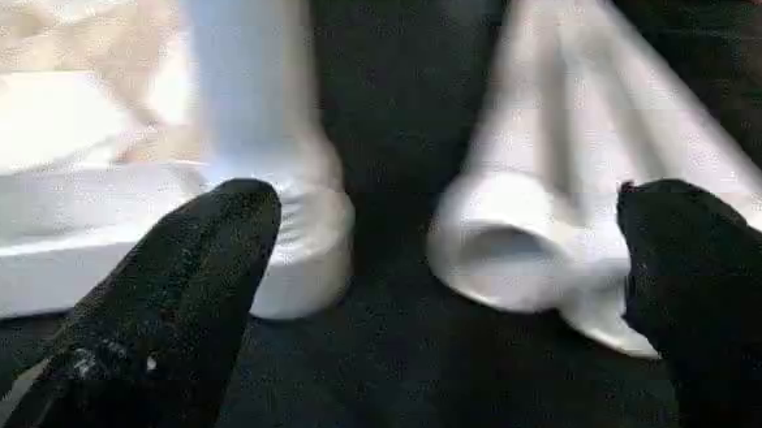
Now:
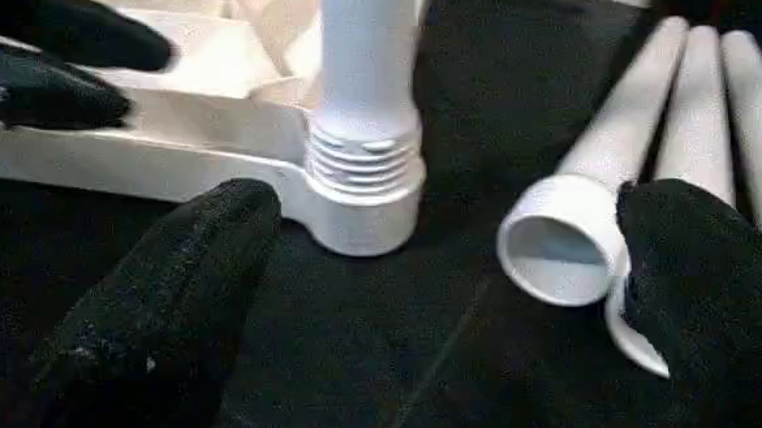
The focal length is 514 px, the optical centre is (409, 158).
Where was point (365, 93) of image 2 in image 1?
[264, 134]
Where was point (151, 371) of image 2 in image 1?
on the gripper
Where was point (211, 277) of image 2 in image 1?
on the gripper
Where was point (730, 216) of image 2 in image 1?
on the gripper
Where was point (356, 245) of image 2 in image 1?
[293, 306]
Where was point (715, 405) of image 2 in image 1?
on the gripper
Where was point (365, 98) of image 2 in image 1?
[265, 140]
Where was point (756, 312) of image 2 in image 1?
on the gripper
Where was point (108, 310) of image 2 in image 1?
on the gripper
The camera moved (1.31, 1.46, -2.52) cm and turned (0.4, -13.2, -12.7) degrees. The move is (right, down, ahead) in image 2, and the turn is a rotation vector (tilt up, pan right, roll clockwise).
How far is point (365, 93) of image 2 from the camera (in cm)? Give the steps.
Same point in image 1: (264, 134)
Lens distortion: small
With the camera's turn undone = (264, 134) rotated by (-0.4, 13.2, 12.7) degrees = (393, 121)
Parallax in x = 393 - 365 = 28 px
Pixels from centre = 393 - 409 = -16 px
Depth = (focal length * move right - pixels from centre * move ahead) / parallax = (514 * 1.31 - (-16) * (-2.52)) / 28 = (673.34 - 40.32) / 28 = 633.02 / 28 = 22.6 cm
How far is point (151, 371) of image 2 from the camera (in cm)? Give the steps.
Same point in image 1: it moves with the camera, so can't triangulate
Estimated depth ~ 6.0 cm
